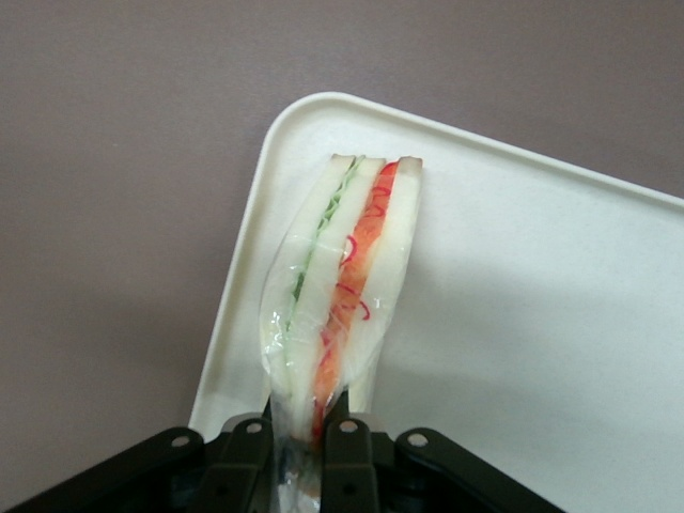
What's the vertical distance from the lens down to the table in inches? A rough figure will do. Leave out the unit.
9
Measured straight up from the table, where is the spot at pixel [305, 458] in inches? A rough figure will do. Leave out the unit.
4
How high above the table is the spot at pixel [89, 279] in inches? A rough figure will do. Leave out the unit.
0
